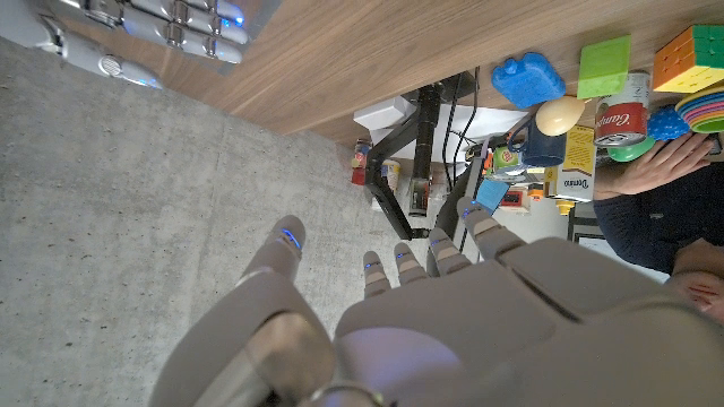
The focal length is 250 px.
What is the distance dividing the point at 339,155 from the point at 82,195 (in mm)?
735

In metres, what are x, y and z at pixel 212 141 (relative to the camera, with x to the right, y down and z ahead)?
(-0.431, -0.195, 0.716)

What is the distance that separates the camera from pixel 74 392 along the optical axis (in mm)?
561

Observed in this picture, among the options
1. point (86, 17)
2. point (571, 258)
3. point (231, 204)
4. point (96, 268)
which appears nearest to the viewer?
point (571, 258)

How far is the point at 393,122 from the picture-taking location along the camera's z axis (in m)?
0.647

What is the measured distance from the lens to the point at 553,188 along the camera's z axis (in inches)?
23.99

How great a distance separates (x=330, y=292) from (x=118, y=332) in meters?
0.634

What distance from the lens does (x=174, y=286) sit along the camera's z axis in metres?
0.676

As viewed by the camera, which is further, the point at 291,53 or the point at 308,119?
the point at 308,119

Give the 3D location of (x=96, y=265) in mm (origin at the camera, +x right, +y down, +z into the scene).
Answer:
(-608, 103, 573)

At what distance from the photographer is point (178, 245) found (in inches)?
26.59

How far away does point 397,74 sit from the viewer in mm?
437

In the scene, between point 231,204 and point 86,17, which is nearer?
point 86,17

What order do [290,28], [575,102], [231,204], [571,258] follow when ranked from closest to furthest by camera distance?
1. [571,258]
2. [290,28]
3. [575,102]
4. [231,204]

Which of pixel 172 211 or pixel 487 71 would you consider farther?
pixel 172 211

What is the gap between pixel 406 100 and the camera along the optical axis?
0.590 meters

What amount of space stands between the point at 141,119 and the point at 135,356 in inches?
21.34

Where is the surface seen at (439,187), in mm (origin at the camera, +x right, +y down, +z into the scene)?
(361, -126, 1185)

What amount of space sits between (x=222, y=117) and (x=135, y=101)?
7.39 inches

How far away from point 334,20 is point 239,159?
1.796 ft

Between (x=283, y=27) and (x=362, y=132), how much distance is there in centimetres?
51.2

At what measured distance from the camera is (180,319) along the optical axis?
689mm

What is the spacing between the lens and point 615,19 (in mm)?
339
